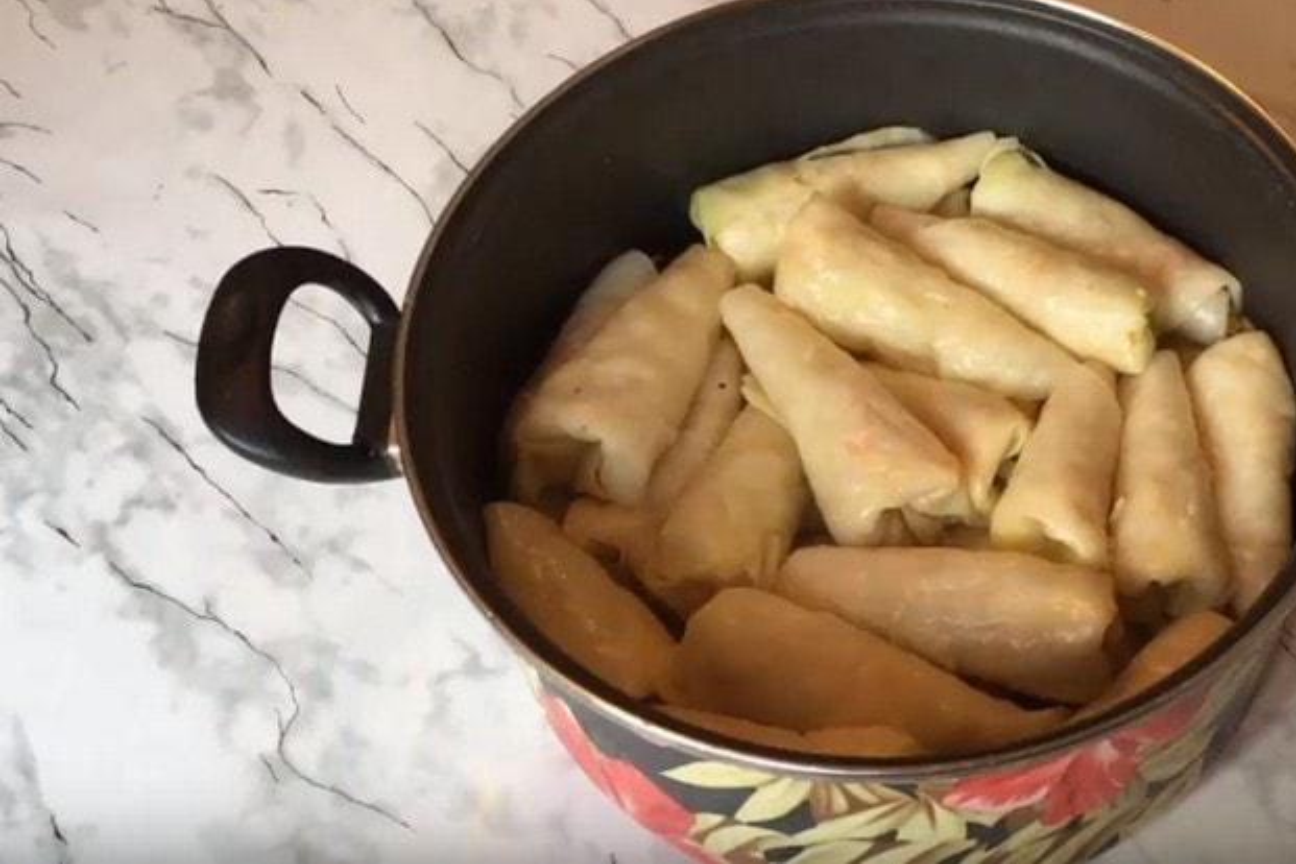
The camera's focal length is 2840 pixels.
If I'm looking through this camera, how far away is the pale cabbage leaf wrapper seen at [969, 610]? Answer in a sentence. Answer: I'd estimate 67.4 cm.
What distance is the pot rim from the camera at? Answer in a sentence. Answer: The depth is 59.0 cm.
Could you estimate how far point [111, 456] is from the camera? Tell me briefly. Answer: 79.6 cm.
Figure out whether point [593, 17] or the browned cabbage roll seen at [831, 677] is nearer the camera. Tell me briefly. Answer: The browned cabbage roll seen at [831, 677], I think.
